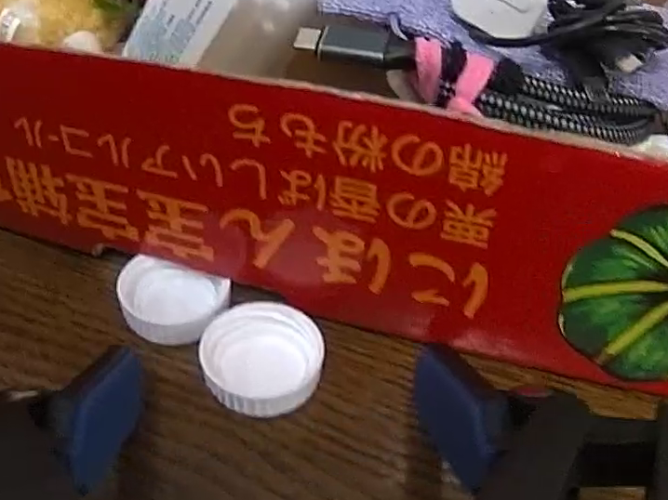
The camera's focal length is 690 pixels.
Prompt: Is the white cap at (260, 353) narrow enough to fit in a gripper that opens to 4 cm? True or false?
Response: true

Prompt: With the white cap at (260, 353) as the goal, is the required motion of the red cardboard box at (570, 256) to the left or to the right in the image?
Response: left

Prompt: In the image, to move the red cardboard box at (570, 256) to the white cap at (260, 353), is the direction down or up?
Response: down

